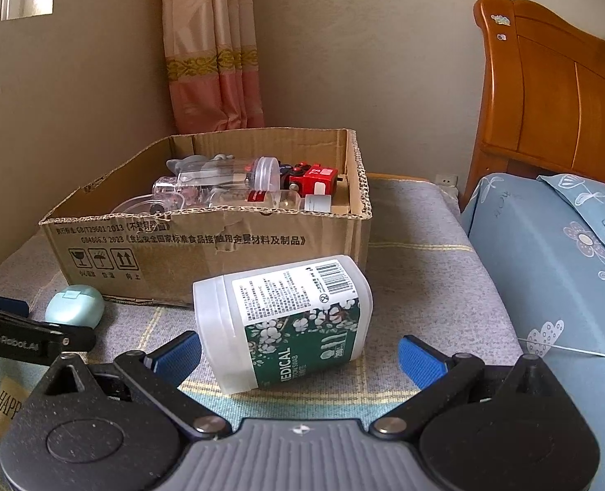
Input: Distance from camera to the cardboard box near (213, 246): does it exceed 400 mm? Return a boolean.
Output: false
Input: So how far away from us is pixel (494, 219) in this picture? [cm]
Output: 69.8 cm
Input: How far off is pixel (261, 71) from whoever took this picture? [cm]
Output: 90.9 cm
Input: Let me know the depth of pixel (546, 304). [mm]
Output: 433 mm
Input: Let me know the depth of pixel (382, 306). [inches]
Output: 8.4 in
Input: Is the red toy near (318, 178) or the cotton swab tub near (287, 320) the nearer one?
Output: the cotton swab tub
